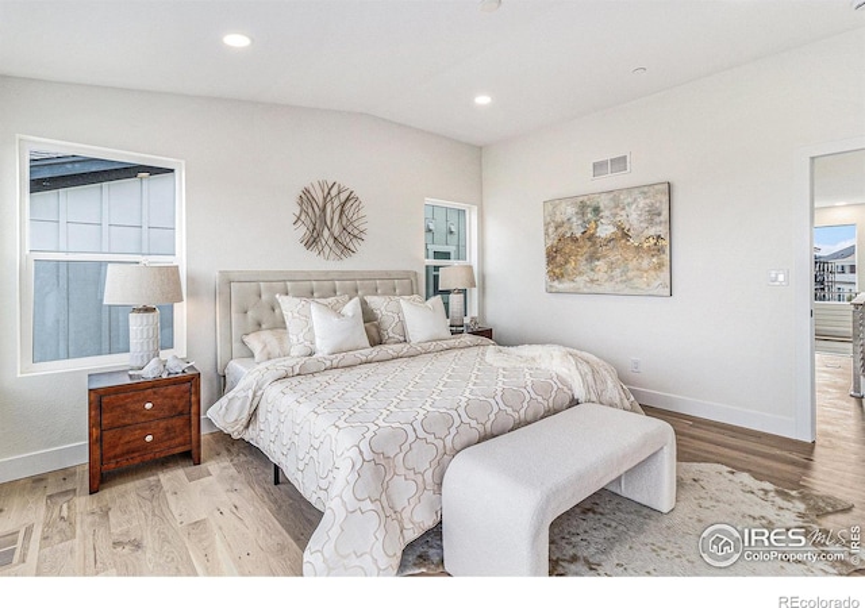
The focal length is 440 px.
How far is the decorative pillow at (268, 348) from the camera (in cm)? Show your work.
Edges: (243, 343), (287, 333)
True size ≈ 33.1 cm
Size in the image = √((287 − 243)² + (343 − 333)²) = 45 px
Depth = focal length × true size ÷ size in the image = 440 × 33.1 ÷ 45 = 323.6 cm
